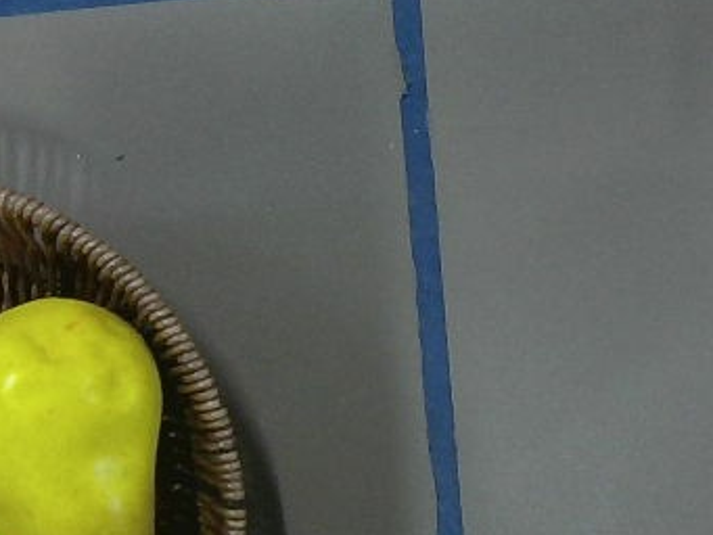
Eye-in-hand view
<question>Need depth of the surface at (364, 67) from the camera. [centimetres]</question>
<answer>33.9</answer>
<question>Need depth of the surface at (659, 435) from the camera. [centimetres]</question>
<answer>33.5</answer>
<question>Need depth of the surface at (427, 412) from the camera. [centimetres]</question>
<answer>35.0</answer>
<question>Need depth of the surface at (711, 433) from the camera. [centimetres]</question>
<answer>33.2</answer>
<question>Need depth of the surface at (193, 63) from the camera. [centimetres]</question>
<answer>35.0</answer>
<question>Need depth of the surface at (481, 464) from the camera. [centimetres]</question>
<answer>34.8</answer>
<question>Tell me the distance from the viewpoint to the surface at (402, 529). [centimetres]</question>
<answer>35.6</answer>
